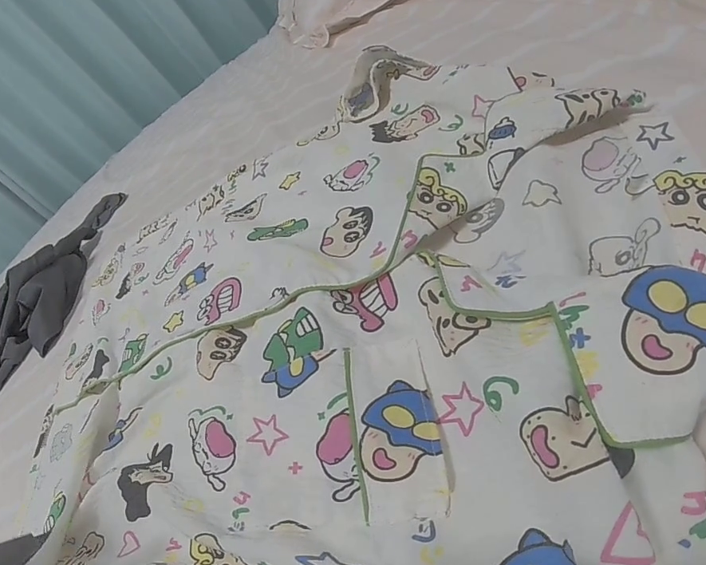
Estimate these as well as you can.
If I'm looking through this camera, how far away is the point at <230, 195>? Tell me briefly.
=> The depth at the point at <230, 195> is 441 millimetres.
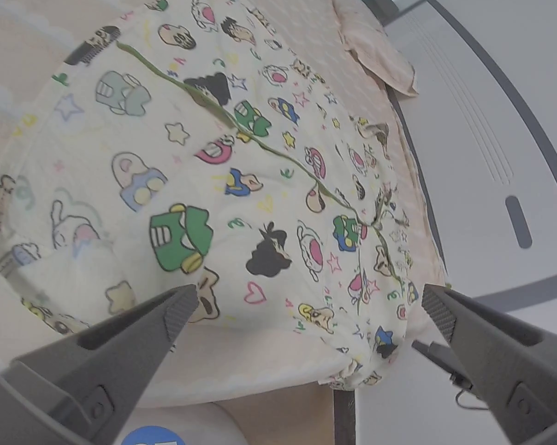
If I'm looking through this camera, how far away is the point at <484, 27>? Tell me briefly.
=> The depth at the point at <484, 27> is 549 millimetres.
